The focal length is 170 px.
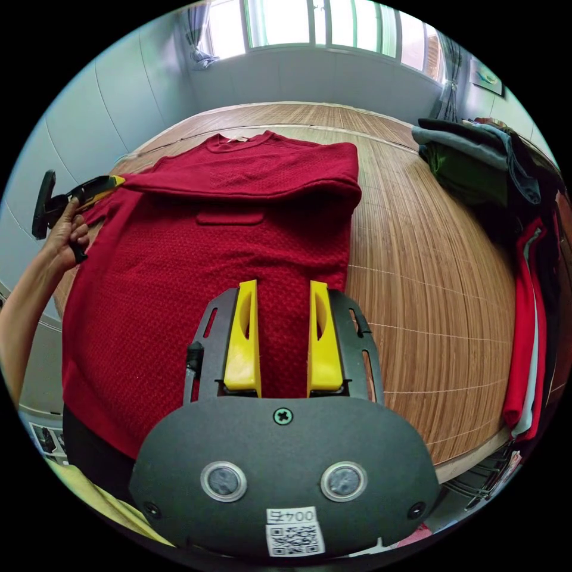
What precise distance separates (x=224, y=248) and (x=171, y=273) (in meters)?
0.078

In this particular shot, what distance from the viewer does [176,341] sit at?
15.2cm

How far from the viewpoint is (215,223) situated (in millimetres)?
213

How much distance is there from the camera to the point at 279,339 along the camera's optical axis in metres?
0.155

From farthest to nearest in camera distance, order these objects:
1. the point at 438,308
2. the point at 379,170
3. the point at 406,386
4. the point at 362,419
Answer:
the point at 379,170
the point at 438,308
the point at 406,386
the point at 362,419

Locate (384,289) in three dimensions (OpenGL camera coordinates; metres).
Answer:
(0.112, 0.001, -0.176)

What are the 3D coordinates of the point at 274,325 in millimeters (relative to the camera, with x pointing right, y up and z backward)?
(-13, -33, -160)

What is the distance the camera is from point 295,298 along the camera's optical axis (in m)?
0.169

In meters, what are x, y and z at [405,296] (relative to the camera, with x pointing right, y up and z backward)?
(0.141, -0.007, -0.172)

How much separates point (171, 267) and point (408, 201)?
1.352 ft

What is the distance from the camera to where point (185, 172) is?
0.282 meters

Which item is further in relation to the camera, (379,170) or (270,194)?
(379,170)

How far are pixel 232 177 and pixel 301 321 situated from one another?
0.283 metres

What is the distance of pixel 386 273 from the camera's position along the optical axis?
184mm

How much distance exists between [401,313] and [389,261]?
0.068m

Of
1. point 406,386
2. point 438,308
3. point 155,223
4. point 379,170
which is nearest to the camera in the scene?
point 406,386

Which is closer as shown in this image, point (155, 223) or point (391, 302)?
point (391, 302)

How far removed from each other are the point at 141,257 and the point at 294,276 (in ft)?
0.786

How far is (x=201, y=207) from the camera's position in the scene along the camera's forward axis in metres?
0.226

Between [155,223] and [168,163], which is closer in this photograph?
[155,223]

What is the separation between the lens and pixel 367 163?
0.289 meters

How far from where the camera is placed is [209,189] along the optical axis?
0.244 m

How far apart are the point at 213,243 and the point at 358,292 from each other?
0.189 m
